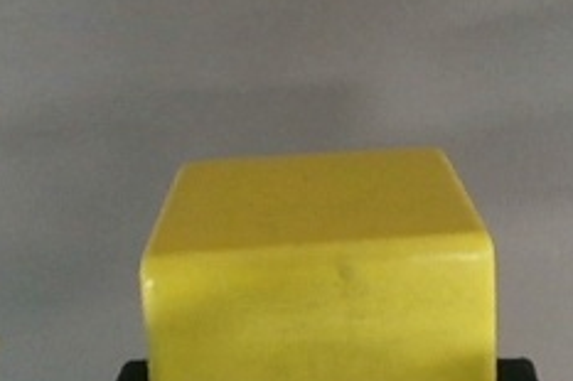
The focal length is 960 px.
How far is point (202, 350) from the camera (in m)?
0.129
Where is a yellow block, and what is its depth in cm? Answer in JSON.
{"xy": [318, 288], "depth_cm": 12.9}
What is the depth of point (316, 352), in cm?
13.0
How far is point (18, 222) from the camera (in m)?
0.255
